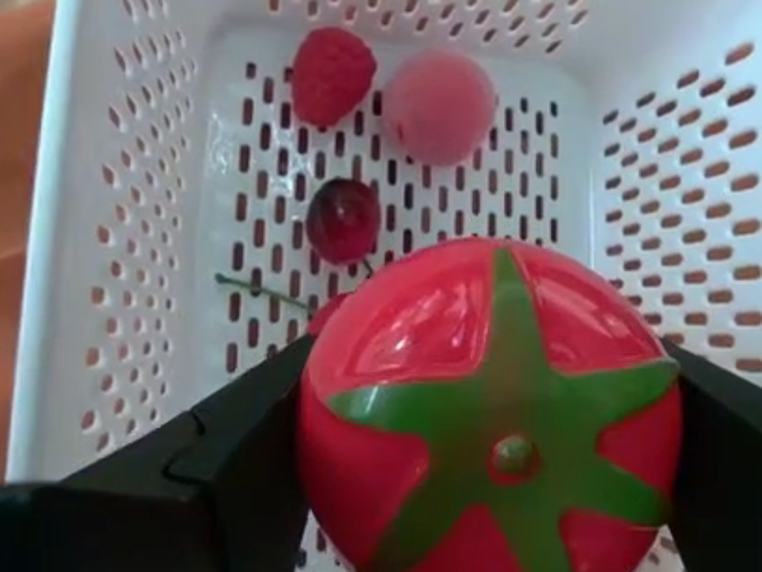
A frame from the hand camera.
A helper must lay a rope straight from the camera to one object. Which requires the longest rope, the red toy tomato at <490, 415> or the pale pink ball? the pale pink ball
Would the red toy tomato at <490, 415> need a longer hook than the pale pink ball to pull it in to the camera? no
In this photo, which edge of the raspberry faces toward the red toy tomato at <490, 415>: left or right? right
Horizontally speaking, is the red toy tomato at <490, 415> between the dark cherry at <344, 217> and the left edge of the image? no
